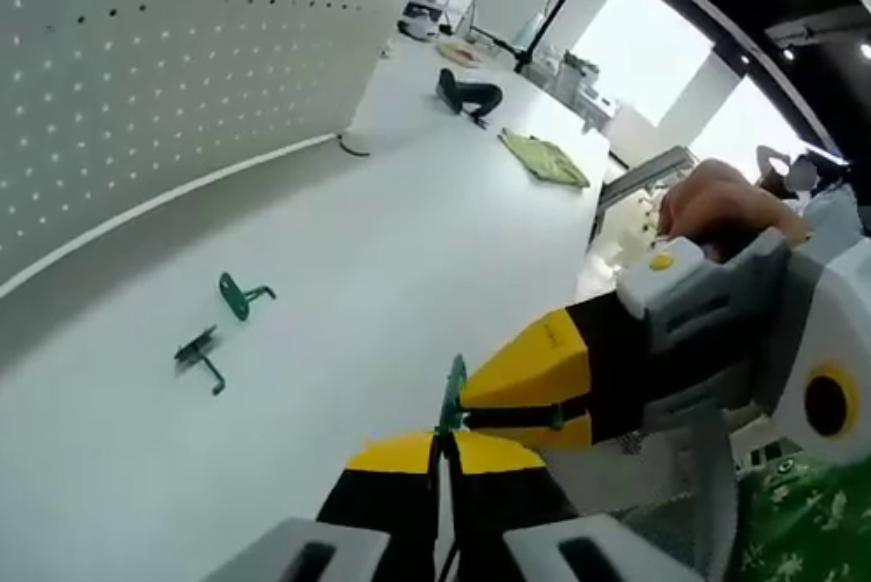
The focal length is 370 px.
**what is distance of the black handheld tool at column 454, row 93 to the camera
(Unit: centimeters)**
Roughly 78.1cm

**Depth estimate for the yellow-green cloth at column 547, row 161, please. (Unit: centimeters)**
Roughly 85.5cm

